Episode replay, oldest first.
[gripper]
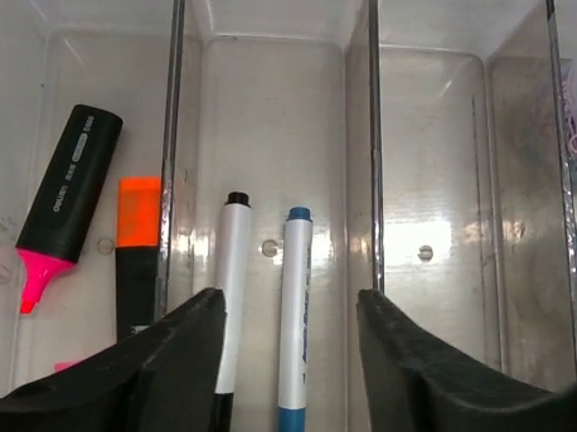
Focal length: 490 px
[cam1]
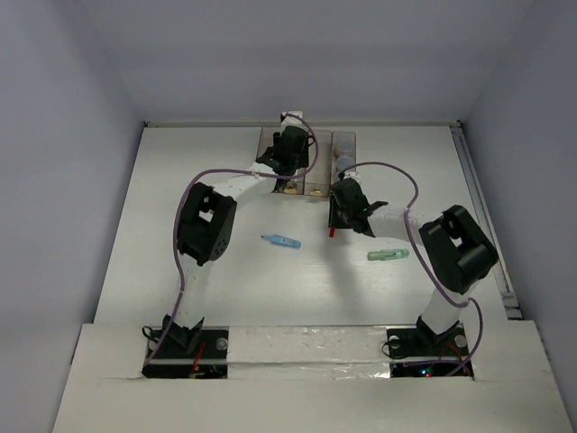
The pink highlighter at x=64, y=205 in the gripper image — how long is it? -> 9.9 cm
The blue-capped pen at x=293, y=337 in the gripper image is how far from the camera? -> 22.7 cm
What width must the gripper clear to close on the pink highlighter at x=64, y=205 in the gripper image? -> 2.6 cm
